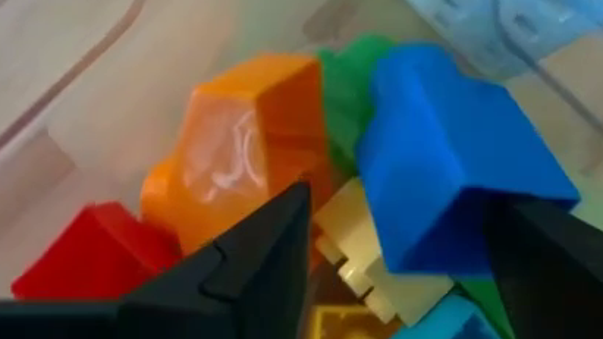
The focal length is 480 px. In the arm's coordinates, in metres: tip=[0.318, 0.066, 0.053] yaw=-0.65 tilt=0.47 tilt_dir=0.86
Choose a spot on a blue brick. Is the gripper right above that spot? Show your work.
Blue brick: pixel (449, 172)
Where the gripper would land: (401, 199)
Offset right in the image ~ 0.008 m
Offset up in the image ~ 0.006 m
Image right, in the arm's axes = (cos(yaw), sin(yaw)) = (cos(-0.65), sin(-0.65)) = (0.796, -0.605)
Image up, in the arm's axes = (-sin(yaw), cos(yaw)) = (0.605, 0.796)
Move = offset right * image right + offset up * image up = 0.008 * (0.796, -0.605) + 0.006 * (0.605, 0.796) = (0.010, 0.000) m
Target = tip + move = (0.318, 0.066) + (0.010, 0.000) = (0.328, 0.066) m
Distance to move = sqrt(0.010**2 + 0.000**2) = 0.010 m
Lined up (within 0.02 m)? 0.010 < 0.02, so yes
